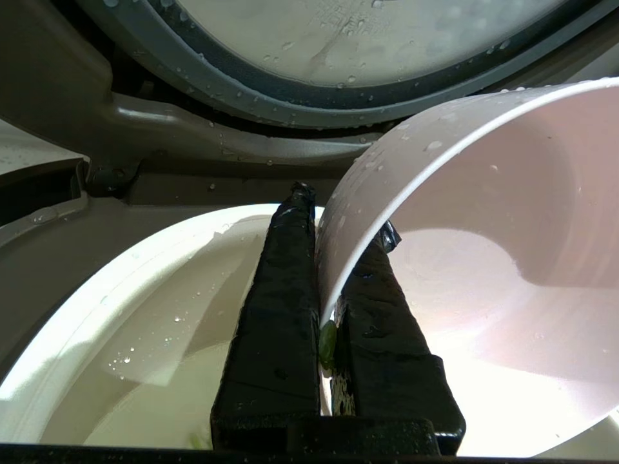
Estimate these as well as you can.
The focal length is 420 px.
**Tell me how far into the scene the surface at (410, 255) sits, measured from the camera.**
16.8 cm.

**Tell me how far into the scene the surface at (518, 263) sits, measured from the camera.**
17.3 cm.

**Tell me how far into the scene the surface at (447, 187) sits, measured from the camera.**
15.5 cm.

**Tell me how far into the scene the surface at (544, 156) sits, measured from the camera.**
14.9 cm.

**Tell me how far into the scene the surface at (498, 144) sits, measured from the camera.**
14.4 cm.

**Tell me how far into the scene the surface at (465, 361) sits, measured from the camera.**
18.7 cm.

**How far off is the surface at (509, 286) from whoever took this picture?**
17.6 cm.

